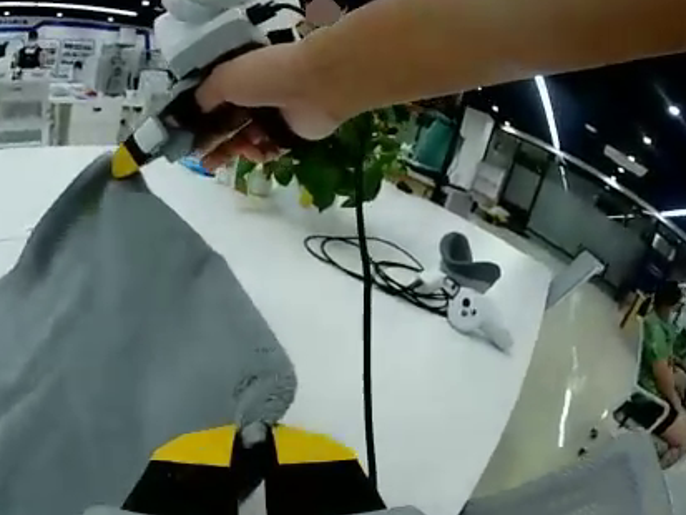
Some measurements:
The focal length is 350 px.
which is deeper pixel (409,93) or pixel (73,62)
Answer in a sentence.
Pixel (73,62) is the farther one.
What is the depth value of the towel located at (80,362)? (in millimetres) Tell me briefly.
Approximately 201 millimeters.
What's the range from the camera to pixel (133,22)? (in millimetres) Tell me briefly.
About 4468 millimeters.
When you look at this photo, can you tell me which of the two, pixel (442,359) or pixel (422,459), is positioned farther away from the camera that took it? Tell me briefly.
Probably pixel (442,359).
